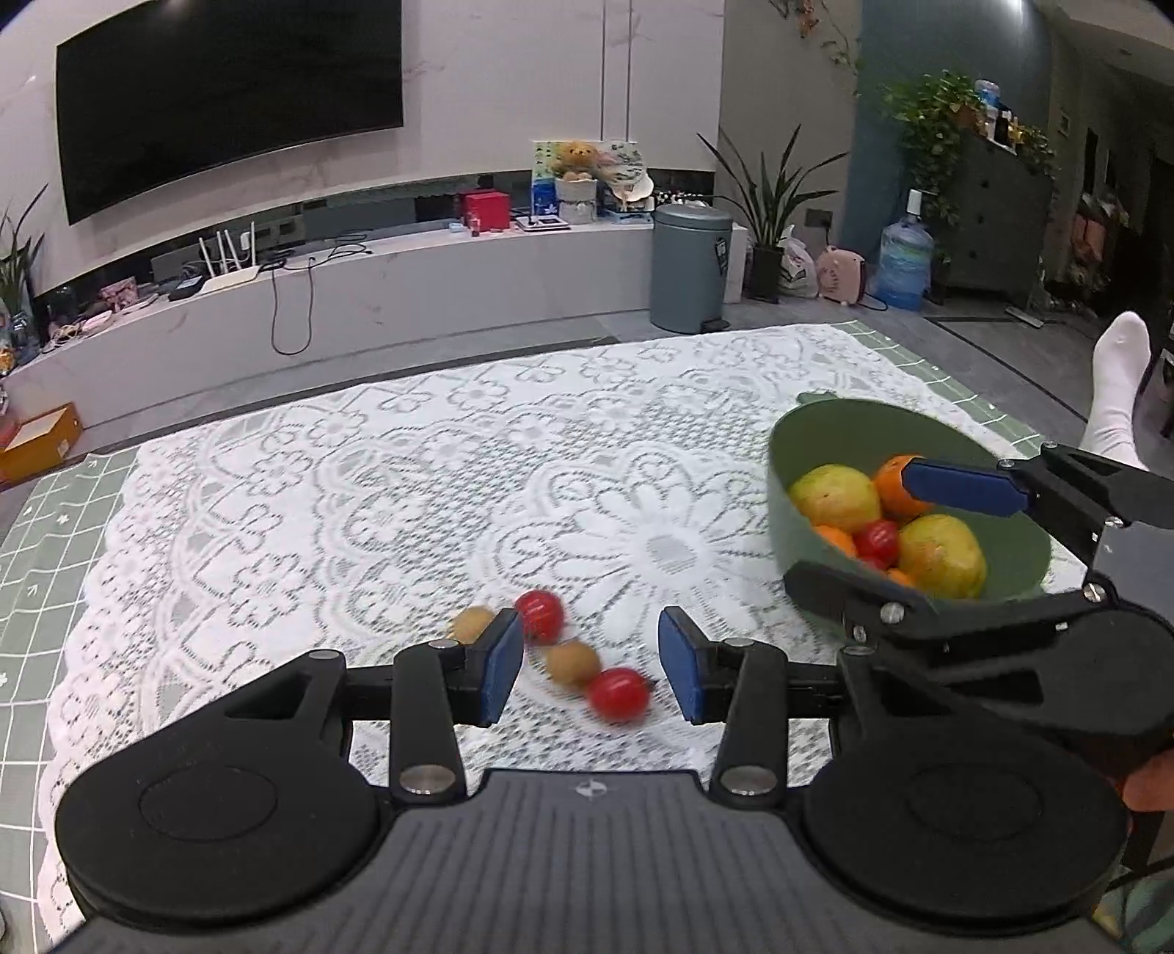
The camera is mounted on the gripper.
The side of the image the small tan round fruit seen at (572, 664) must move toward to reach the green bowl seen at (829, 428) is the right.
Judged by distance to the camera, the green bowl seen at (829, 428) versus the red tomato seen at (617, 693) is farther.
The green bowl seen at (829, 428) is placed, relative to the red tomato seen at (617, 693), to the right in this shot.
